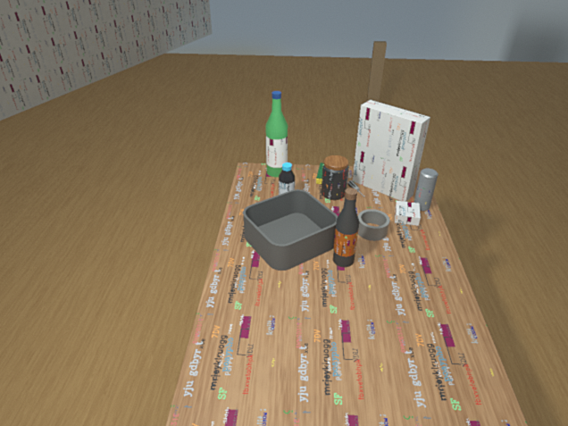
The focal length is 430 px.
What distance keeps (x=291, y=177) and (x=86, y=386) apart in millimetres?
1304

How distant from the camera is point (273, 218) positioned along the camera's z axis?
4.413 feet

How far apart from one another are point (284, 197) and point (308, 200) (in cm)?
7.5

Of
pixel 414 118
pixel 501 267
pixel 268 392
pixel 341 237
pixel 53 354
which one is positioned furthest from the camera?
pixel 501 267

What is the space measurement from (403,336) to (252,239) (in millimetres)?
482

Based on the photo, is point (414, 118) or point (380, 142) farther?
point (380, 142)

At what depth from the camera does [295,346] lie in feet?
3.214

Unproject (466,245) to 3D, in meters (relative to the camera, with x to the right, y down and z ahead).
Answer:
(1.105, 0.194, 2.603)

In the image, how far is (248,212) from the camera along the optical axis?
127.0 cm

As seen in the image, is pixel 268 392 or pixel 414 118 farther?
pixel 414 118

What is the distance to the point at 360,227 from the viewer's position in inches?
50.39

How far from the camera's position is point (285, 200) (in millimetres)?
1334

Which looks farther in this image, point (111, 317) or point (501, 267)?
point (501, 267)

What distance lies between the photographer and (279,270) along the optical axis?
1175 millimetres

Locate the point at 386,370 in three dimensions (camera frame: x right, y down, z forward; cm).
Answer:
(22.1, 33.9, 93.0)

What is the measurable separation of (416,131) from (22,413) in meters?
1.849

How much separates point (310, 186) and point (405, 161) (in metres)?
0.336

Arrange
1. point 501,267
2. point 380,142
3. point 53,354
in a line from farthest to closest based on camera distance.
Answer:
point 501,267, point 53,354, point 380,142

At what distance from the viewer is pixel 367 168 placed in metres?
1.475

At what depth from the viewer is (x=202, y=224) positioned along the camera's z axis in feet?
9.039

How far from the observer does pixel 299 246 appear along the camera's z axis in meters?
1.155

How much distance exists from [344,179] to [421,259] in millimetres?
360

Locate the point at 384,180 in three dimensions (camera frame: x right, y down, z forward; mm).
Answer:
(339, -109, 1453)
